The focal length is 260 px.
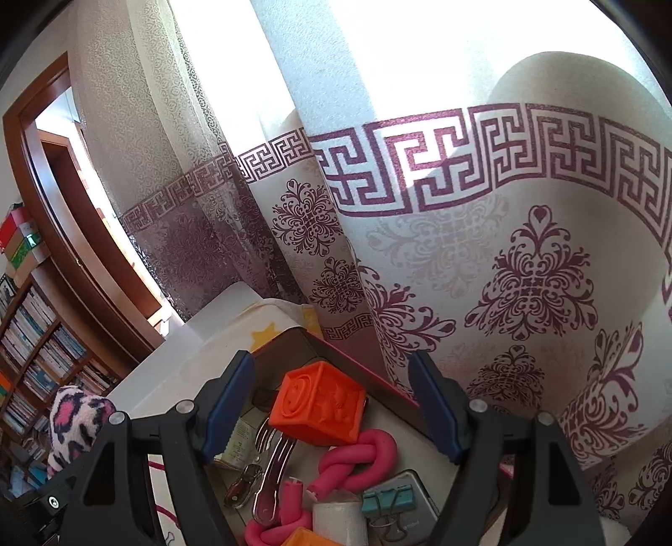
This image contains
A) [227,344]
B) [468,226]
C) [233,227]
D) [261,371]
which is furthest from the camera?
[233,227]

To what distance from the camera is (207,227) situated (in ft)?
1.45

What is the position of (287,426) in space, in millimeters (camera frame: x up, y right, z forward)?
(-103, -33, 169)

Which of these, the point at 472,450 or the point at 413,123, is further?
the point at 413,123

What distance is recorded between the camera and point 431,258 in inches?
5.54

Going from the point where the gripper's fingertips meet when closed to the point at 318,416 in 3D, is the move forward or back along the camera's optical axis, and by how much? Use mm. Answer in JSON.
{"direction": "forward", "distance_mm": 36}

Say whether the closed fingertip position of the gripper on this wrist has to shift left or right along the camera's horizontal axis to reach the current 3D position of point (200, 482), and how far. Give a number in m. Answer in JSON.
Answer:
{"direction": "left", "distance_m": 0.033}

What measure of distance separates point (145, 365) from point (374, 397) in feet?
1.56

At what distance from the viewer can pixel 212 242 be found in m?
0.46

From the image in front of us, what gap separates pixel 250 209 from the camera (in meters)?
0.42

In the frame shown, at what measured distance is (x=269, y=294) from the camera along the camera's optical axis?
498mm

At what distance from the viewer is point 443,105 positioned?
0.09 meters

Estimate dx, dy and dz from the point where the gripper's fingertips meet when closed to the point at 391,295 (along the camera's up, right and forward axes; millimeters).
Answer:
(31, 39, 41)

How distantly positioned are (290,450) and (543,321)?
258 millimetres

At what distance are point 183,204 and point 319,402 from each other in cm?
41.2

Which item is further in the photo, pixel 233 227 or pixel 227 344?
pixel 233 227

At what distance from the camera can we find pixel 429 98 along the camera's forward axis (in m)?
0.09

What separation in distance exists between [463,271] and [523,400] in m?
0.27

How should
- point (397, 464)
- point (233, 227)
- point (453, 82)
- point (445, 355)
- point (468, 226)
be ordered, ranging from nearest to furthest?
point (453, 82), point (468, 226), point (397, 464), point (445, 355), point (233, 227)

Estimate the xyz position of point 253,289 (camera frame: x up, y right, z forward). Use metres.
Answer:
(-0.003, -0.149, 0.480)

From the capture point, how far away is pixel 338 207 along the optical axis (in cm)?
14.8

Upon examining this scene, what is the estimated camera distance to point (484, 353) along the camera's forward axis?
0.23m

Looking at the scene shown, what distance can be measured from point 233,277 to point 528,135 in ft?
1.76

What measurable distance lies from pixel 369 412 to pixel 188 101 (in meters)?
0.50

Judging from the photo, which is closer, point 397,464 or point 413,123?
point 413,123

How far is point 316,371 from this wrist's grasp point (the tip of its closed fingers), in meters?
0.07

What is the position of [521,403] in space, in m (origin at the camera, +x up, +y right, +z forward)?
(-0.164, 0.268, 0.263)
